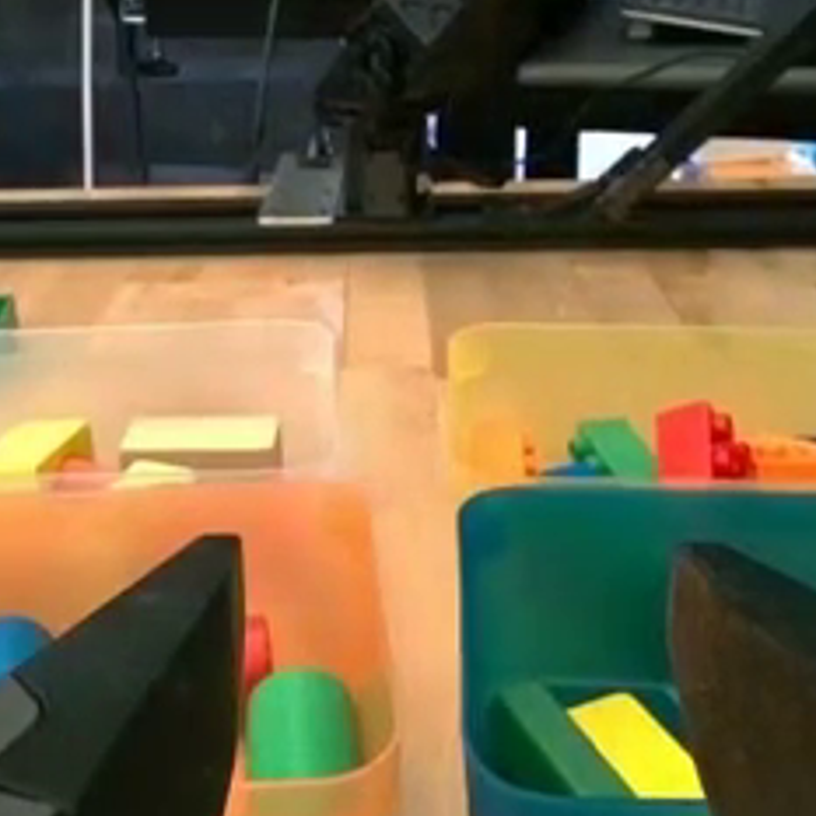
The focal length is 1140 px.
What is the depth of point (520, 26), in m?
1.03
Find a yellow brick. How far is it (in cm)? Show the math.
Location: (180, 439)
Edge pixels: (124, 443), (278, 443)
Size in pixels = 278 - 124 = 154 px
Physical size: about 6.1 cm
Distance = focal length * physical size / size in pixels = 1140 * 6.1 / 154 = 45.2 cm
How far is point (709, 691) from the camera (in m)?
0.09
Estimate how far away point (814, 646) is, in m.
0.08
